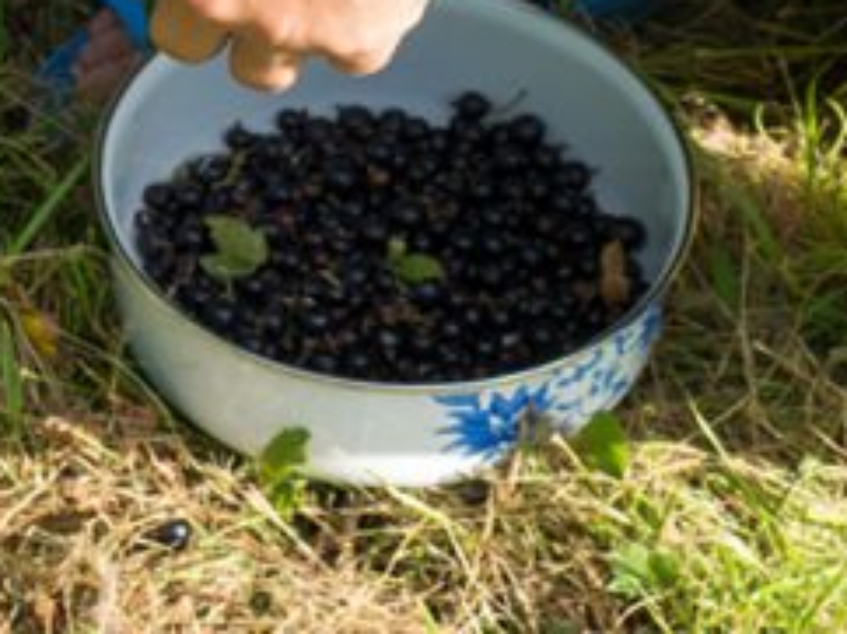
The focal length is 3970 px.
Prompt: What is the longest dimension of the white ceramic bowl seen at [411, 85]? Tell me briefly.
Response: 0.22 meters or so.

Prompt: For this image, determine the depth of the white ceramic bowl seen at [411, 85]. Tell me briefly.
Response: Maybe 1.56 meters.

